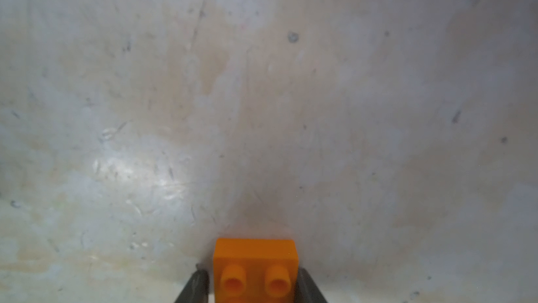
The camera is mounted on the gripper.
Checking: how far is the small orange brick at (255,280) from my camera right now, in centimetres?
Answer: 8.1 centimeters
